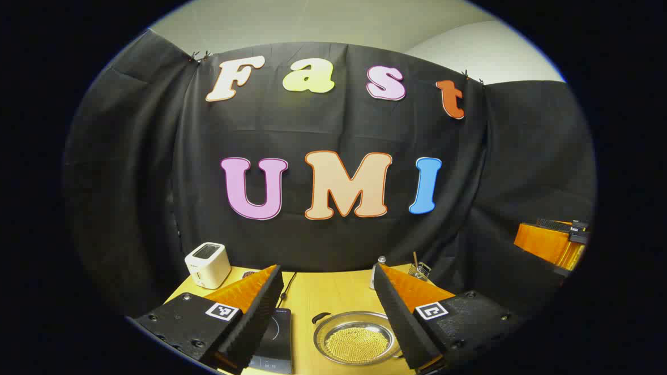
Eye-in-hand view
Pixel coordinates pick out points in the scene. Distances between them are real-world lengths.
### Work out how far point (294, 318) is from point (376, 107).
I get 94.8 cm.

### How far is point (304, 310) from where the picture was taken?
50.7 cm.

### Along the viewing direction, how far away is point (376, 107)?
Approximately 65.3 cm.

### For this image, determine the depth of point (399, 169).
68.8 cm from the camera.

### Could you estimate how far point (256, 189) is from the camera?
Approximately 66.6 cm.

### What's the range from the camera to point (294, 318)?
Close to 45.2 cm.

